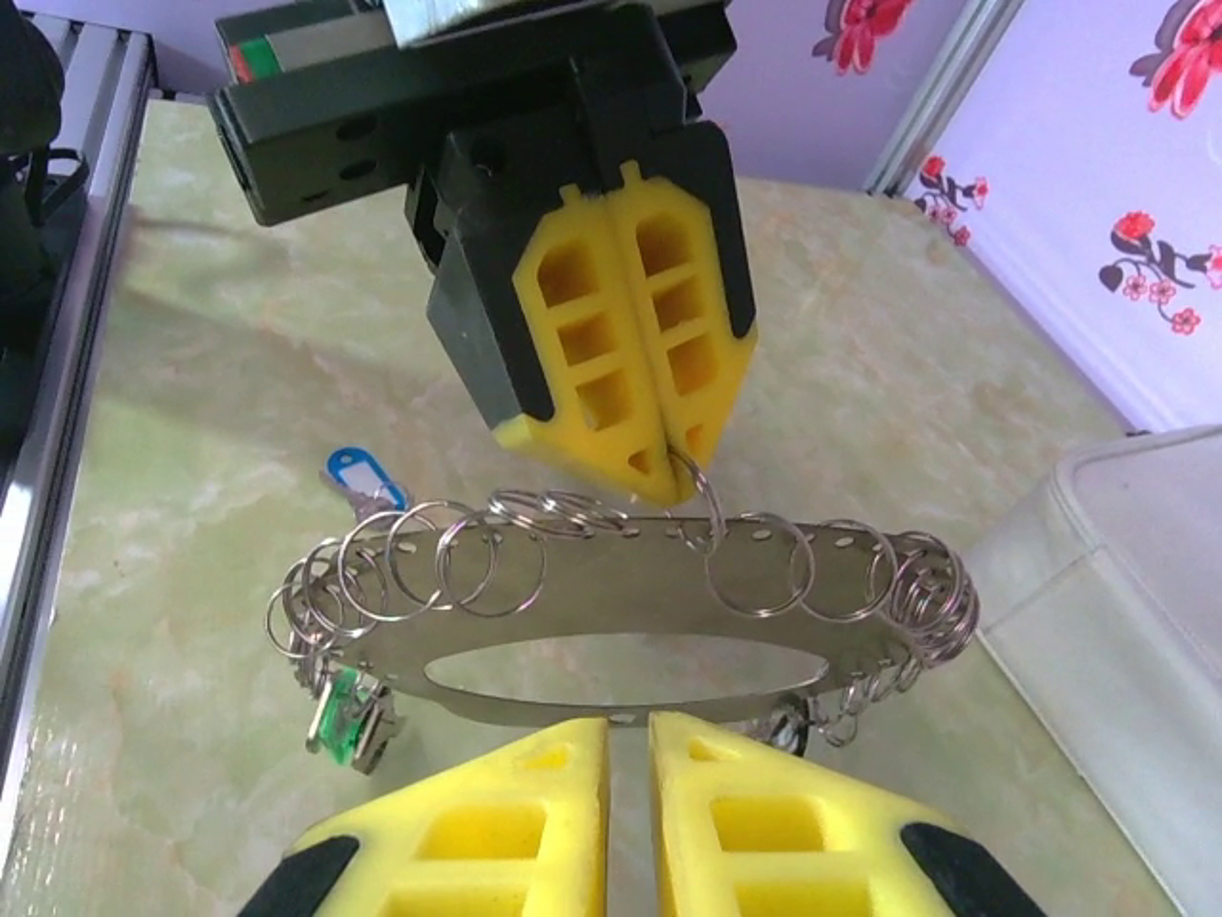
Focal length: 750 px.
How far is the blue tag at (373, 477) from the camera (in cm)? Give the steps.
True span ≈ 4.2 cm
Endpoints: (330, 456), (407, 495)
Apparent span = sqrt((407 - 330)^2 + (495 - 456)^2) = 86 px
Distance = focal length * true span / apparent span = 750 * 4.2 / 86 = 36.6 cm
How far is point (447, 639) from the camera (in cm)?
16.7
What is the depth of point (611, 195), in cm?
12.4
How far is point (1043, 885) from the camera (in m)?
0.319
